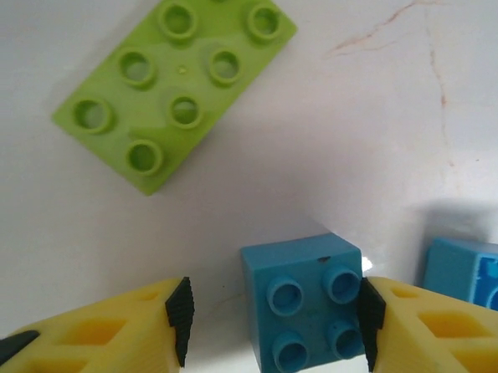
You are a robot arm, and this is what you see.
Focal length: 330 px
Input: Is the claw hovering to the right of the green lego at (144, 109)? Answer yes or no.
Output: yes
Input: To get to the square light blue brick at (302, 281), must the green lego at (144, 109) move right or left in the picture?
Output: right
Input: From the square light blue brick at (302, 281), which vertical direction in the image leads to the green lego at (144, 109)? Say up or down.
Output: up
